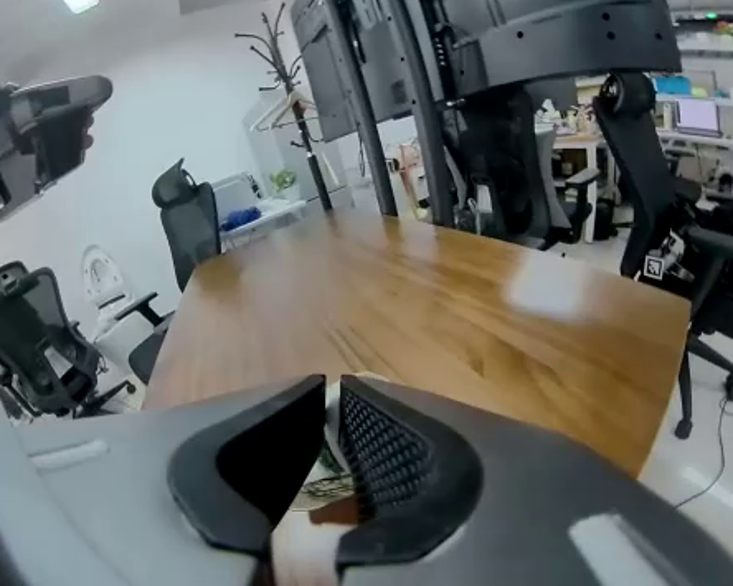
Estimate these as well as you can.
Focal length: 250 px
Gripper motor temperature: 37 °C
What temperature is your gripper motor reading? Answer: 37 °C
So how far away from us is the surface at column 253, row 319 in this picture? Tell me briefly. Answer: The surface at column 253, row 319 sits about 35 centimeters away.
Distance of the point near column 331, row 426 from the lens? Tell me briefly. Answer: It's roughly 11 centimeters from the lens.
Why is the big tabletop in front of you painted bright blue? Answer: The tabletop isn't blue; it's brown with a wood grain.
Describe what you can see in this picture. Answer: My gripper's dark jaws are in front of a wooden table in an office, with black chairs around it, a coat stand and a large screen on a stand behind it.
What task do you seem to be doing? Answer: Gripping or handling an item at a table
